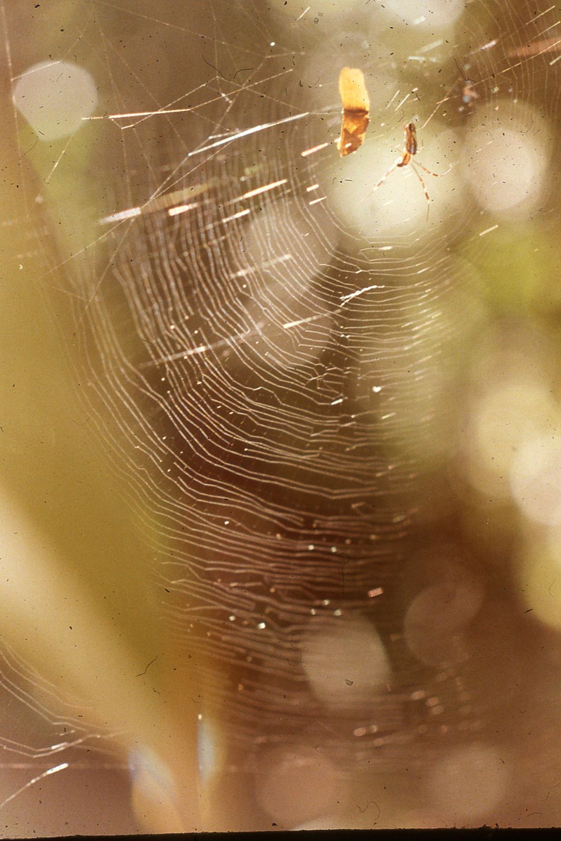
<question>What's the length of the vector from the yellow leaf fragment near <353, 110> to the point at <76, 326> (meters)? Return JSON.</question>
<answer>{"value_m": 0.071}</answer>
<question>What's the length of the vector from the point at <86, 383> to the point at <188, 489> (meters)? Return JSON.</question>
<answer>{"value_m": 0.031}</answer>
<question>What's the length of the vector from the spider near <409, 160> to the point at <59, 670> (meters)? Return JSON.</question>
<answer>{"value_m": 0.128}</answer>
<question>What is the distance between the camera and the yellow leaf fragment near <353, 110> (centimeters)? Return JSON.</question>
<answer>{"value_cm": 12.4}</answer>
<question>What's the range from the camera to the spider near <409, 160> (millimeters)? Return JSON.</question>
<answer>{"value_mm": 124}</answer>
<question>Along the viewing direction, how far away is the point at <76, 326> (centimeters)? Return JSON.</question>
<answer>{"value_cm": 12.8}</answer>
